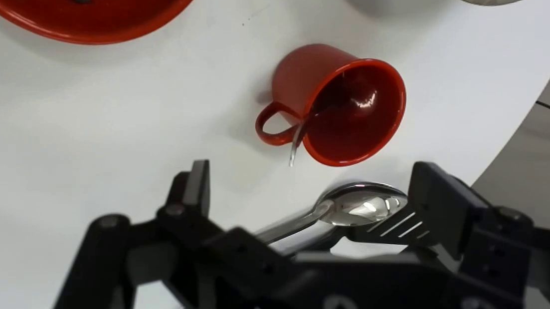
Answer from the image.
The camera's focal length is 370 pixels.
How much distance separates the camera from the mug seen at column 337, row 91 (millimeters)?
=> about 340 mm
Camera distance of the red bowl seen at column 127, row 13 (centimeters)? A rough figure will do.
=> about 25 cm
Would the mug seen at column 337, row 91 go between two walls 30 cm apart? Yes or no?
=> yes
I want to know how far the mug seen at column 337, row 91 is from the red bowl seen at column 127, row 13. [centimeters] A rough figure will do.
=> about 19 cm
